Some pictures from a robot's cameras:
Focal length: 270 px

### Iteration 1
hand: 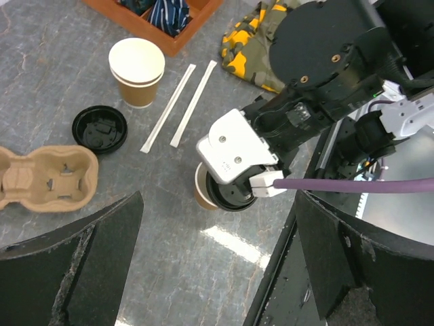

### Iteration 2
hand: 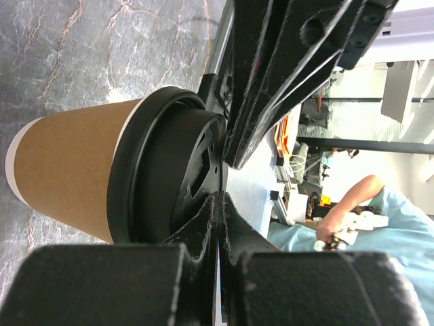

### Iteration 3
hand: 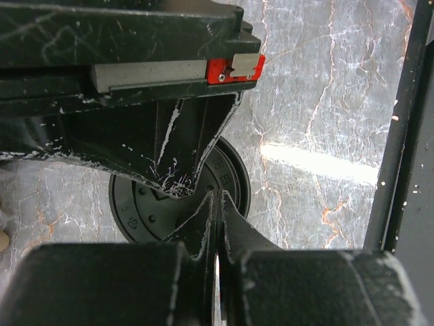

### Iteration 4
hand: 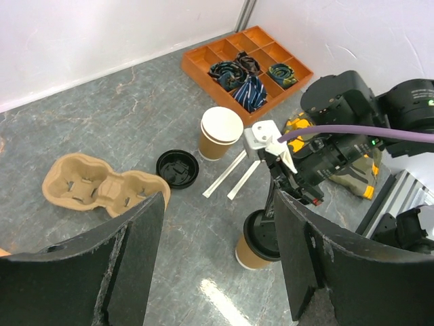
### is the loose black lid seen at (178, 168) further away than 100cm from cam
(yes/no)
no

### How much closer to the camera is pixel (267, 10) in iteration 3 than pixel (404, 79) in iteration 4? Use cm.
43.5cm

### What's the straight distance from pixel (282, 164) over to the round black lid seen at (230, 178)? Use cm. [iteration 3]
11.0cm

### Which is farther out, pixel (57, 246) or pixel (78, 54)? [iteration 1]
pixel (78, 54)

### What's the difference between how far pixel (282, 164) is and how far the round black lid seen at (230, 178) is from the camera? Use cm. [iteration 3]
9.6cm

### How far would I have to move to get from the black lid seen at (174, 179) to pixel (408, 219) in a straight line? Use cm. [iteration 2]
107.7cm

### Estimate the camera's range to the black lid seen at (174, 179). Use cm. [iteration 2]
10.1cm

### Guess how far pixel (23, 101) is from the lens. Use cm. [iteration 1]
46.8cm

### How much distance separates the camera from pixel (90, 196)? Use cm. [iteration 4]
50.5cm

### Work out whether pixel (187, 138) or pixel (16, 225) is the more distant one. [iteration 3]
pixel (16, 225)

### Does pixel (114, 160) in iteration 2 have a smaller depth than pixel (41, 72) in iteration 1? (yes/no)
yes

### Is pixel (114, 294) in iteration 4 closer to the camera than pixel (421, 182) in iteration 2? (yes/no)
yes

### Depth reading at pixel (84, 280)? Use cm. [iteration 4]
6.4cm

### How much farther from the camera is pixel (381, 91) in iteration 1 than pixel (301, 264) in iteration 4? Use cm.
12.7cm

